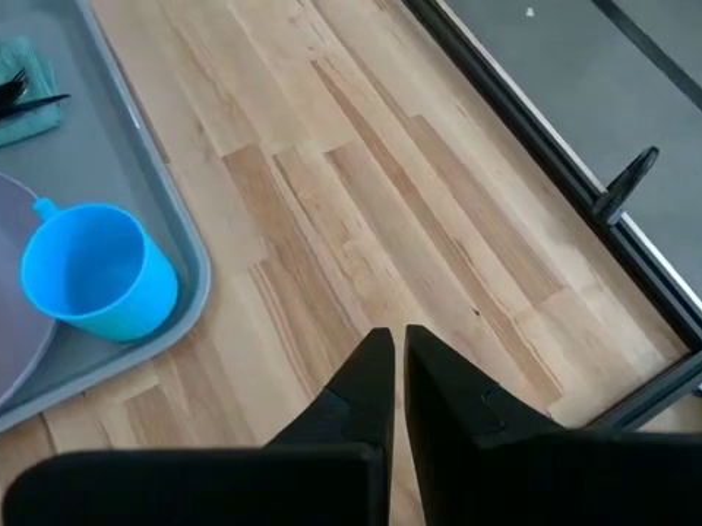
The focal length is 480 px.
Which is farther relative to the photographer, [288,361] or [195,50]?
[195,50]

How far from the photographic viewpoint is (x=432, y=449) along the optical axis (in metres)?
0.076

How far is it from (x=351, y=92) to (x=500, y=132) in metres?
0.161

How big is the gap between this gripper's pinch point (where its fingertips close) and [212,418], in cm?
31.0

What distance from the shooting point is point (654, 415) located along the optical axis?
1.239 feet

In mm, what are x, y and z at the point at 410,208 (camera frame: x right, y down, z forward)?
(56, -52, 454)

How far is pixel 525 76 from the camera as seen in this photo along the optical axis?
1.692m

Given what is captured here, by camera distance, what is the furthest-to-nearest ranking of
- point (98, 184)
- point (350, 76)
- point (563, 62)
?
point (563, 62) > point (350, 76) > point (98, 184)

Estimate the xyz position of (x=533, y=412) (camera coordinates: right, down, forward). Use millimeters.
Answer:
(24, 20, 64)

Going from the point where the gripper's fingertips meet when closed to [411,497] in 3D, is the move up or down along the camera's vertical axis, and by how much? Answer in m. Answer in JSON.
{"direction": "down", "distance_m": 0.160}

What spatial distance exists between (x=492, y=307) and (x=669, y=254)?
1314 millimetres

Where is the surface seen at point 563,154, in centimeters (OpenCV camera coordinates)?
(21.2, -10.9, 47.4)

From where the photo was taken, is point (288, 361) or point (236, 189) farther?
point (236, 189)

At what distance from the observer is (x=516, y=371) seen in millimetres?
401

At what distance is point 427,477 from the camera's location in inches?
3.19

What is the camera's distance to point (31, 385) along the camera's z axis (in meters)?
0.369

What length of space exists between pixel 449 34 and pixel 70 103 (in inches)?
16.07

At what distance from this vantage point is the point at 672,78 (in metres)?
1.708

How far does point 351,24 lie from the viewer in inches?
21.18

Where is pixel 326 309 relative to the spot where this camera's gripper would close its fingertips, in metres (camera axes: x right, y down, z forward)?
(-0.031, 0.021, 0.305)

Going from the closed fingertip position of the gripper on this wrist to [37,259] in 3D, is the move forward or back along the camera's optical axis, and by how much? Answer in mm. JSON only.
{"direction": "forward", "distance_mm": 213}

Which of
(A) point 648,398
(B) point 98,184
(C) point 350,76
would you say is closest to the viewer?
(A) point 648,398

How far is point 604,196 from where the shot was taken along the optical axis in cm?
43.3

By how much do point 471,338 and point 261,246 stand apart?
203 mm

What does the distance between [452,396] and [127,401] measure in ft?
1.230

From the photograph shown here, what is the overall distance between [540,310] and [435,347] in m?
0.366
